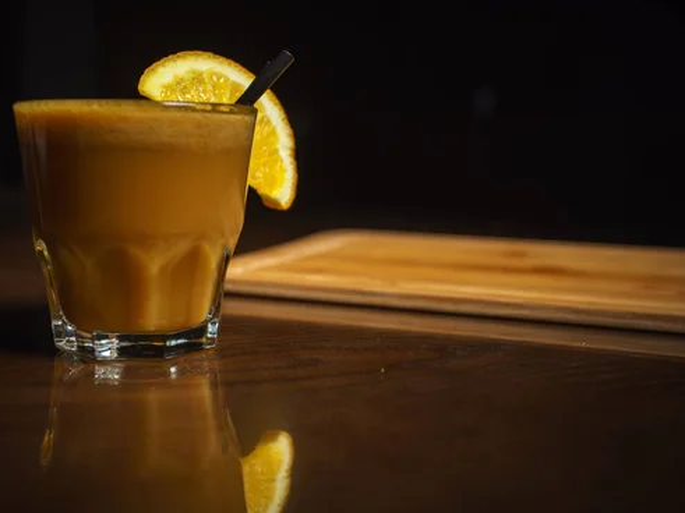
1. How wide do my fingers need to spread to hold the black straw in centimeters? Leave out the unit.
0.6
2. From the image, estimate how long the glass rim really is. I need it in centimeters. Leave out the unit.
8.5
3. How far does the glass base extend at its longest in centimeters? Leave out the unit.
5.7
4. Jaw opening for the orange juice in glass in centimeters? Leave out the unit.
8.9
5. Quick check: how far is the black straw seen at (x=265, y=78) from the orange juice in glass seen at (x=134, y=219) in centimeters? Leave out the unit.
7.2
